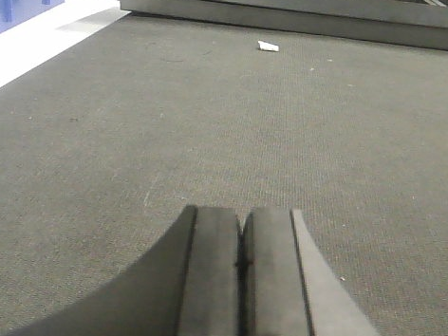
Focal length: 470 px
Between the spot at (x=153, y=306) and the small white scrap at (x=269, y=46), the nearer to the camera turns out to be the spot at (x=153, y=306).
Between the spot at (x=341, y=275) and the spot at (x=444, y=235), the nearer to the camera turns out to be the spot at (x=341, y=275).
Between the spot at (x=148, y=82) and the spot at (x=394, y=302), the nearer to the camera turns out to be the spot at (x=394, y=302).
